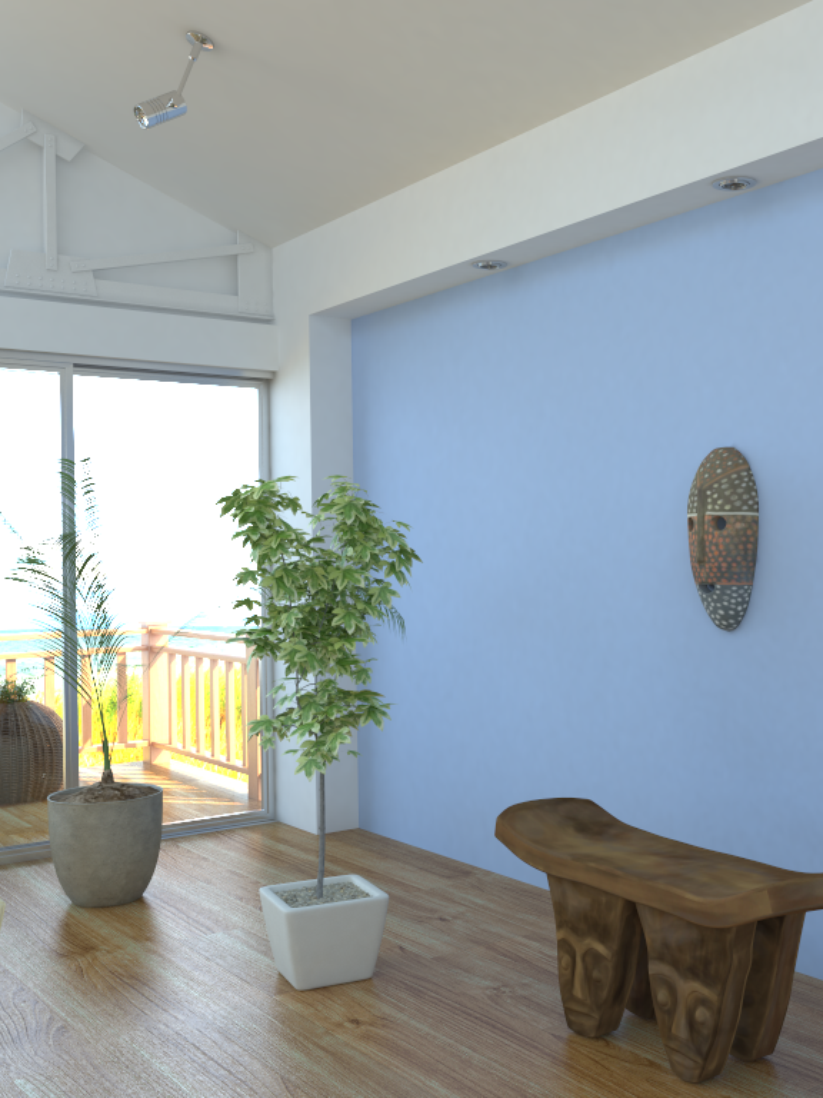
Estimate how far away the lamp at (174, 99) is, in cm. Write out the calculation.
Edge pixels: (210, 39), (145, 129)
Actual span: about 36.1 cm
Span in pixels = sqrt((210 - 145)^2 + (129 - 39)^2) = 111 px
Focal length: about 1270 px
Distance from the camera = focal length * actual span / span in pixels = 1270 * 36.1 / 111 = 413.0 cm
